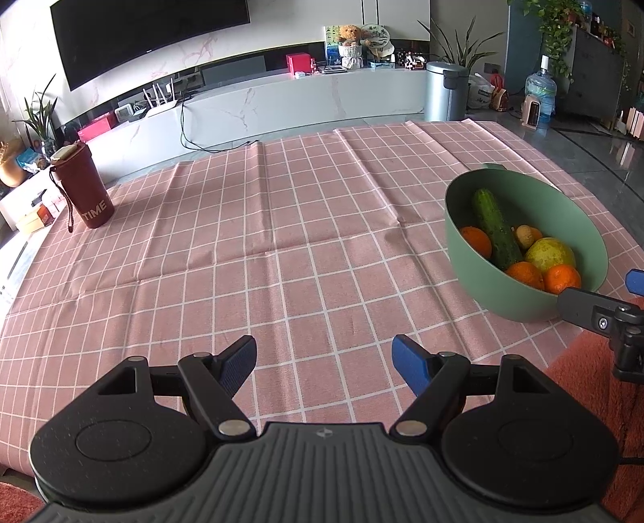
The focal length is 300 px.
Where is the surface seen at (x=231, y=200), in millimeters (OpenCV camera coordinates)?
(-139, -94, 447)

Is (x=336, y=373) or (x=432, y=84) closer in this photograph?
(x=336, y=373)

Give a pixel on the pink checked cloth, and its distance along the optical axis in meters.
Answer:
[225, 225], 0.405 meters

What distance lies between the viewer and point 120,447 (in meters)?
0.044

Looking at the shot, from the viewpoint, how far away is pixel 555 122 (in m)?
1.781

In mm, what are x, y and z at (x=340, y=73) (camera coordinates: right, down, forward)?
(107, -1082, 1491)

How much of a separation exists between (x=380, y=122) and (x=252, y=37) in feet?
3.131

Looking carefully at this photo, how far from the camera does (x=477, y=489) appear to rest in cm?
3.7

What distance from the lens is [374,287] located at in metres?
0.309

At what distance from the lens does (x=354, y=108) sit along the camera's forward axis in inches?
65.22

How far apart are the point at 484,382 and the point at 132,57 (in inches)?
79.69

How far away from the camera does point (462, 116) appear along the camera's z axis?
1451 millimetres

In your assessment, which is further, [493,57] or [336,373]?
[493,57]

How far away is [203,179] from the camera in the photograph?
0.511 m

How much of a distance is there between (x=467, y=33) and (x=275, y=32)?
127.6 cm

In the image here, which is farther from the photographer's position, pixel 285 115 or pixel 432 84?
pixel 285 115

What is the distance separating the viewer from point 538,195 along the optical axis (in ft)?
0.988

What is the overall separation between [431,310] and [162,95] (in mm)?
1938

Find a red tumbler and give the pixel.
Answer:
(85, 187)
